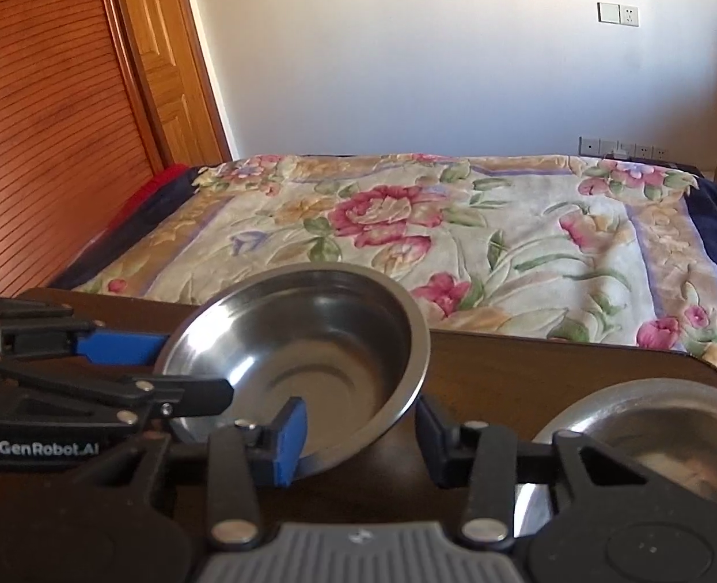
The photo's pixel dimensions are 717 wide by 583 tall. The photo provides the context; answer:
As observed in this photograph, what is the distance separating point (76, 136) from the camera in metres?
0.866

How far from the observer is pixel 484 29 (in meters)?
1.417

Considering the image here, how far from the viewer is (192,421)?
167 mm

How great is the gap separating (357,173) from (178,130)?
3.988 ft

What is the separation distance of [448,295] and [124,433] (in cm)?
61.0

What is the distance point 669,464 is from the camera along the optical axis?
12.5 centimetres

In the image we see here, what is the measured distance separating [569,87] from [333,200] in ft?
3.803

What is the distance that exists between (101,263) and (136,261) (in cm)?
9.8

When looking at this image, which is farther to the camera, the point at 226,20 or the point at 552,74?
the point at 226,20

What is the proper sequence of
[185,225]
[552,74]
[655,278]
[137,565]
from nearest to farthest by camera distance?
[137,565], [655,278], [185,225], [552,74]

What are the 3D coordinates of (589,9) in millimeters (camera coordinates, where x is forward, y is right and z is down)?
(1199, 878, -1093)

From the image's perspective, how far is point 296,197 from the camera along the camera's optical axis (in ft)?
3.569

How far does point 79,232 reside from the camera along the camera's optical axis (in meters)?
0.923

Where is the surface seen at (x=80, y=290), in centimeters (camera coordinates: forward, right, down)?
(78.4, -59.8, -0.8)

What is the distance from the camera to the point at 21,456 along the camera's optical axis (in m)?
0.088

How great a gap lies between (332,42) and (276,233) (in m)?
1.209

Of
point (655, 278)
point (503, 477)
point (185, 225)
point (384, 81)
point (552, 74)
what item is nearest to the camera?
point (503, 477)

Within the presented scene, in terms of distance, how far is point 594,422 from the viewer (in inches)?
5.15

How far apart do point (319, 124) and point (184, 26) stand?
87.3 centimetres

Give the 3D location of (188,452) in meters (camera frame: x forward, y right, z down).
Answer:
(0.083, -0.037, 0.035)

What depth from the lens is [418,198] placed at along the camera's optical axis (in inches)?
37.74

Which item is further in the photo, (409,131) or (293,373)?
(409,131)

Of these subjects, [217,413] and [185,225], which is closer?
[217,413]
